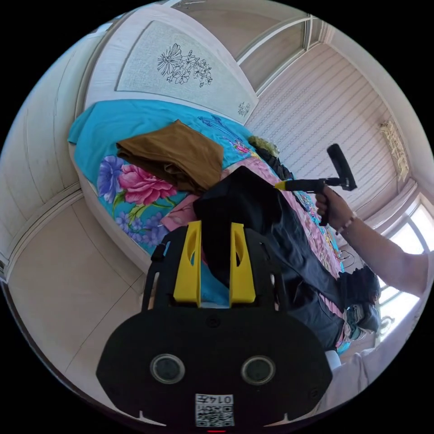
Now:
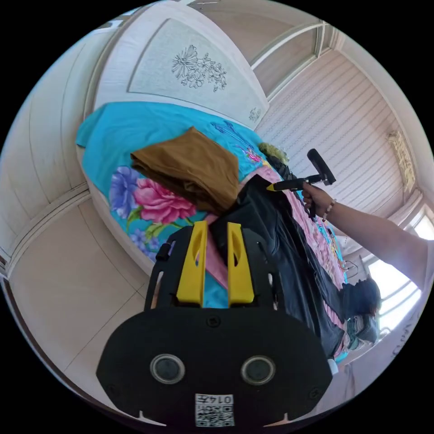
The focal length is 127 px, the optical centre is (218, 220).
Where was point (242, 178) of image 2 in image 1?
[226, 166]
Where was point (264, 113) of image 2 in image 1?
[253, 108]
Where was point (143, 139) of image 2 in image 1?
[129, 132]
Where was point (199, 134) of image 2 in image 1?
[183, 126]
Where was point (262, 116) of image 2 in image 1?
[252, 110]
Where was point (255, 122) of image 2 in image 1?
[245, 117]
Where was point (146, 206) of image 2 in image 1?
[130, 189]
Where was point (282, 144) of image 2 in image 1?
[272, 138]
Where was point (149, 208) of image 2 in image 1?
[133, 190]
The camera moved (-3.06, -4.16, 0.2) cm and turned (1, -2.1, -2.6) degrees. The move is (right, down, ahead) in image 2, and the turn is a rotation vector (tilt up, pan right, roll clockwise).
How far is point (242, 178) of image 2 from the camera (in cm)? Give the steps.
In image 1: (226, 166)
Lens distortion: small
Corrected for the turn = (226, 166) rotated by (-1, 2.1, 2.6) degrees = (233, 169)
Parallax in x = 233 - 242 = -9 px, too small to triangulate
Depth: about 47.3 cm
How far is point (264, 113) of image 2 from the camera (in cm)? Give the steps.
In image 1: (253, 108)
Lens distortion: too large to triangulate
Depth: about 147.6 cm
